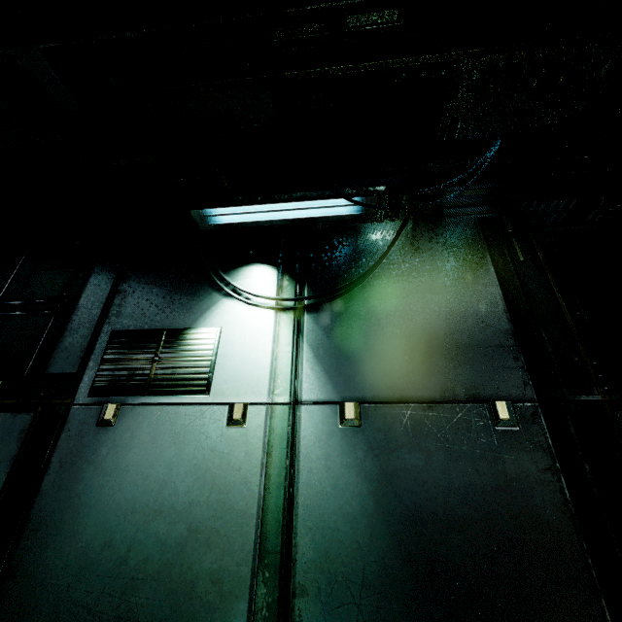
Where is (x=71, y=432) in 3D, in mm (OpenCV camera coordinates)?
(-1775, 904, 2305)

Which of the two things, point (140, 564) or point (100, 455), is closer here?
point (140, 564)

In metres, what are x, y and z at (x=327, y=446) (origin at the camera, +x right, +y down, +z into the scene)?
(0.11, 0.90, 2.06)

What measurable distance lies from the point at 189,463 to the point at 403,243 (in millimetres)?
2451

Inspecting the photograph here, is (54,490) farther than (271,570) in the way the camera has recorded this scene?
Yes

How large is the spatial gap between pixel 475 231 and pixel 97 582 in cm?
372

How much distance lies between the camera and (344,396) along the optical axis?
7.25ft

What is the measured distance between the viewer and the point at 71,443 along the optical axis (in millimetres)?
2266

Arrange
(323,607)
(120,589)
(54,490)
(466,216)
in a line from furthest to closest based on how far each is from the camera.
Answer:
(466,216), (54,490), (120,589), (323,607)

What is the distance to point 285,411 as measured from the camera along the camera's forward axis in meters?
2.20

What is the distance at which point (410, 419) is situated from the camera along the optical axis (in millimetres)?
2084

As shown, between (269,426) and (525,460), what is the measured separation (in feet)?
5.32

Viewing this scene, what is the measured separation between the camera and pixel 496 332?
7.59 feet

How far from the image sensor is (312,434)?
211cm

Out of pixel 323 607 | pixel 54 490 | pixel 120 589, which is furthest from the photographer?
pixel 54 490

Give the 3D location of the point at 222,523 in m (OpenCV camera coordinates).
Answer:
(-0.55, 1.31, 1.91)

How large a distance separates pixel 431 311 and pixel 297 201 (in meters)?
1.43

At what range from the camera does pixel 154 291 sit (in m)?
2.88

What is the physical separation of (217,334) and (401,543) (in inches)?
74.1

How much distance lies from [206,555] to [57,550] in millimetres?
968

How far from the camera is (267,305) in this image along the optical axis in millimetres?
2625

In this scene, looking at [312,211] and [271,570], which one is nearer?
[271,570]

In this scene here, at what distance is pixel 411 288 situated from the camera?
8.48 feet
